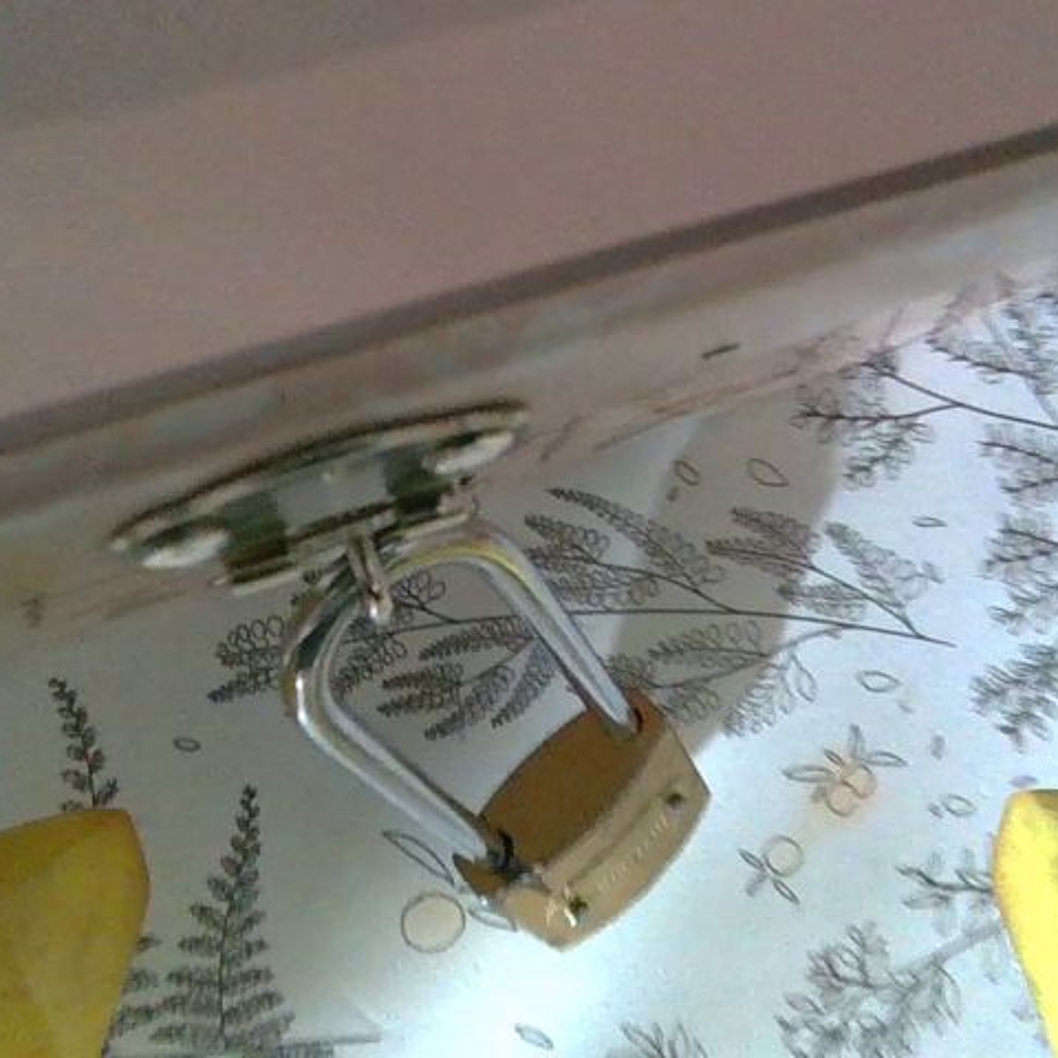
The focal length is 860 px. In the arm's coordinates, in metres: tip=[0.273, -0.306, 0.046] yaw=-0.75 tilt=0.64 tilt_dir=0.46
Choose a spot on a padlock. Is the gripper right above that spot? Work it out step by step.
Padlock: at (598, 821)
Where the gripper would land: (545, 826)
Error right in the picture ≈ 0.006 m
Error up in the picture ≈ 0.001 m
Picture right, in the arm's axes = (cos(yaw), sin(yaw)) = (cos(-0.75), sin(-0.75)) = (0.732, -0.682)
Picture up, in the arm's axes = (-sin(yaw), cos(yaw)) = (0.682, 0.732)
Move = error right * picture right + error up * picture up = 0.006 * (0.732, -0.682) + 0.001 * (0.682, 0.732) = (0.005, -0.003) m
New position = tip + move = (0.273, -0.306) + (0.005, -0.003) = (0.278, -0.309) m
Distance to move = sqrt(0.005^2 + (-0.003)^2) = 0.006 m
Lined up (within 0.02 m)? 0.006 < 0.02, so yes
